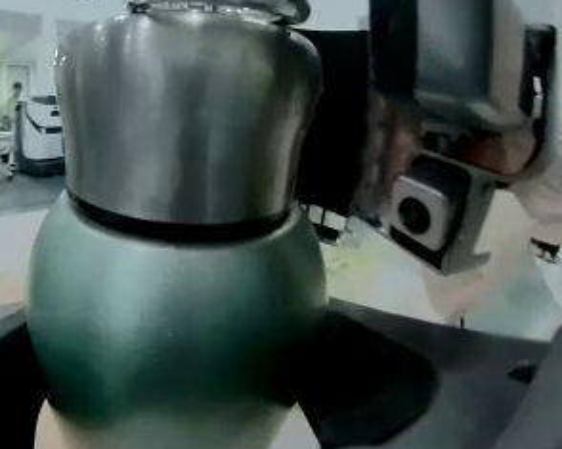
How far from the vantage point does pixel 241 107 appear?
11.9cm

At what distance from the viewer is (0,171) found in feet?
8.013

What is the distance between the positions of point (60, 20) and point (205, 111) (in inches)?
193.50

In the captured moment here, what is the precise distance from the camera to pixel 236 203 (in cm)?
13.3

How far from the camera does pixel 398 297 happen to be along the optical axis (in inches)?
18.31

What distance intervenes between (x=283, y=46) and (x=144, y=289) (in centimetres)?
13.7

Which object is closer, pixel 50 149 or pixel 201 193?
pixel 201 193

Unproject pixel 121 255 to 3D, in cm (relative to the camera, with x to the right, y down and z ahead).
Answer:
(-7.1, 1.7, 12.0)

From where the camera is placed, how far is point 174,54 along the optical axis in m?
0.099

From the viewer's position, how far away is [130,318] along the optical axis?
0.414ft

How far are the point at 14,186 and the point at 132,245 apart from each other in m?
3.642

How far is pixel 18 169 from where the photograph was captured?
268.4cm

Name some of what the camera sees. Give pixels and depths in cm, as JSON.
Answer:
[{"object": "bottle", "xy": [172, 341], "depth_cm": 13.3}]

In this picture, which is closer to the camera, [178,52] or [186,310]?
[178,52]

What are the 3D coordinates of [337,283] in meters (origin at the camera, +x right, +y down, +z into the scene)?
(0.087, 0.091, 0.474)

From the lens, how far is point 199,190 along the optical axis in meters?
0.126

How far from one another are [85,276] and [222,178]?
8.3 cm

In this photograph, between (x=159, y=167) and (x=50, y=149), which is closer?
(x=159, y=167)
